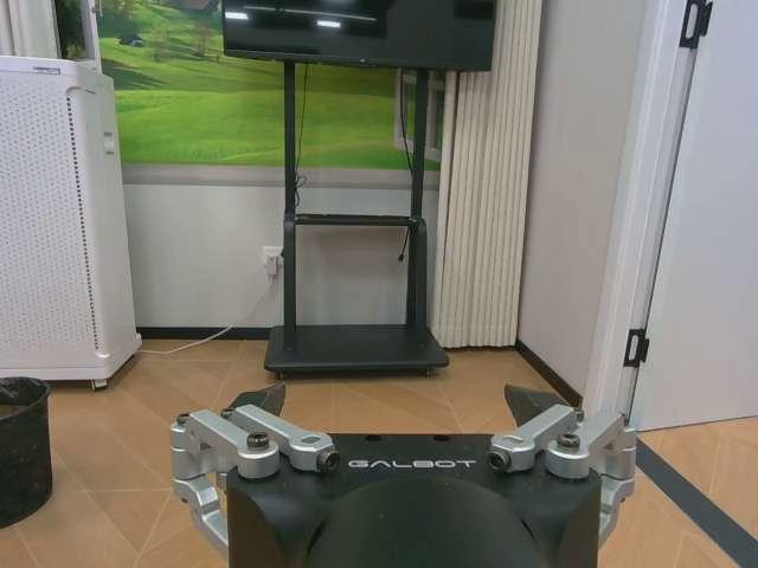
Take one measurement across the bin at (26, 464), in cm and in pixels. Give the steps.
True size ≈ 31.9 cm
Opposite edges: (26, 378), (26, 517)
Apparent size = 517 - 378 = 139 px
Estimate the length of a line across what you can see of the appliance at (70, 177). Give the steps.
True size ≈ 99.5 cm
Opposite edges: (70, 60), (70, 380)
Apparent size = 380 - 60 = 320 px
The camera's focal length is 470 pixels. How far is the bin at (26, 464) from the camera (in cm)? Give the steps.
Depth = focal length × true size / apparent size = 470 × 31.9 / 139 = 107.9 cm
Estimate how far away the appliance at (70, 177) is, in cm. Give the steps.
Depth = focal length × true size / apparent size = 470 × 99.5 / 320 = 146.1 cm
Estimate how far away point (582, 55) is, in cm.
154.9
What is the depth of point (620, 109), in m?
1.37
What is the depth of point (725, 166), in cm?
130.2
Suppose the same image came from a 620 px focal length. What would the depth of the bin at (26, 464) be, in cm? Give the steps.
Depth = focal length × true size / apparent size = 620 × 31.9 / 139 = 142.3 cm
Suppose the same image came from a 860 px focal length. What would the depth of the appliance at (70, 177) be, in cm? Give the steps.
Depth = focal length × true size / apparent size = 860 × 99.5 / 320 = 267.4 cm
